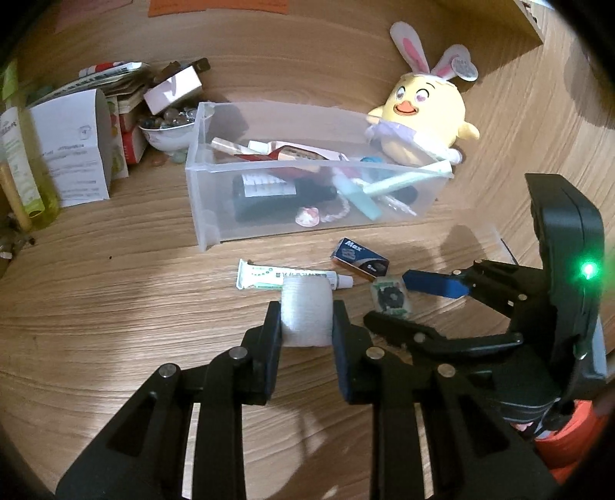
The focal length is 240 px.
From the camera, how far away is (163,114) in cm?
22.3

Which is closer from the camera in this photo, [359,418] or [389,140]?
[359,418]

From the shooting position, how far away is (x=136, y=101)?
185 mm

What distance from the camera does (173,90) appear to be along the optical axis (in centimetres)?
20.7

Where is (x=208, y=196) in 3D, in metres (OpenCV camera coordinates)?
(-0.067, -0.035, 0.146)

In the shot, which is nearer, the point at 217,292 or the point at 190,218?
the point at 217,292

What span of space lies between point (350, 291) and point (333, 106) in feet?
1.142

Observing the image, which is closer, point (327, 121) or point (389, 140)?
point (327, 121)

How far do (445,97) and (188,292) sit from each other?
42.0 centimetres

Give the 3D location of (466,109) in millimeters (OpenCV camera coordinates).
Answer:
(296, -260, 307)

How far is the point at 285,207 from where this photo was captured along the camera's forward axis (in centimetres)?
18.5

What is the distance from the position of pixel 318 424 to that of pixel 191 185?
0.548 ft

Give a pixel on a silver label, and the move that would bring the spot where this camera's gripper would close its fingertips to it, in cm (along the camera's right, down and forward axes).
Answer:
(269, 192), offset (-2.7, -7.5, 3.5)

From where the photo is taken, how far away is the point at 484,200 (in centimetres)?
32.5

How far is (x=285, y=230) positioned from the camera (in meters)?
0.208

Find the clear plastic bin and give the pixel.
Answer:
(215,200)

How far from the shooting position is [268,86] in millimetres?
311

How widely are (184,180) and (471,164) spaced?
45.9 cm

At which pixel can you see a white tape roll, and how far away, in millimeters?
(306, 312), 108 millimeters

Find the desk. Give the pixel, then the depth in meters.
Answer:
(115, 308), 0.130 meters

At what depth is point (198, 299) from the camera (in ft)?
0.504
